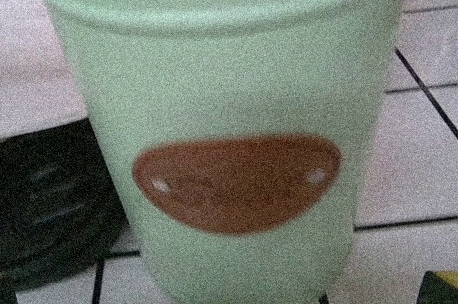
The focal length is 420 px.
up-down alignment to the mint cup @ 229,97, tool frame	Up 4 cm
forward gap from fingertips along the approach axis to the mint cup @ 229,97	2 cm
